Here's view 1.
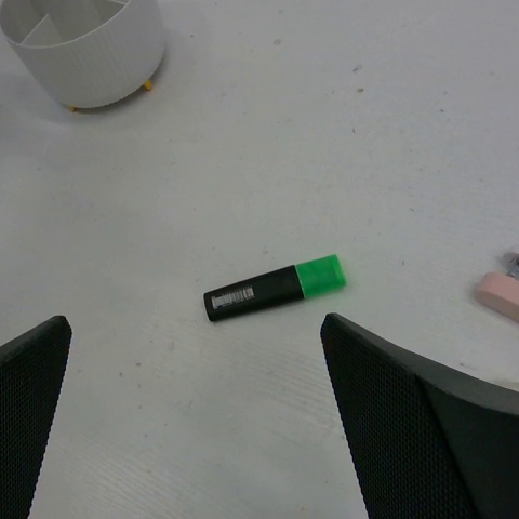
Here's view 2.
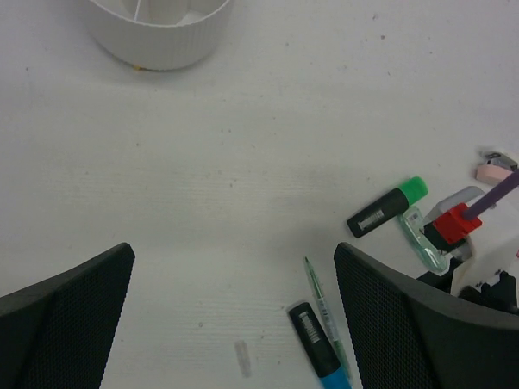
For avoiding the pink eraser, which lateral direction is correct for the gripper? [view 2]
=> Left
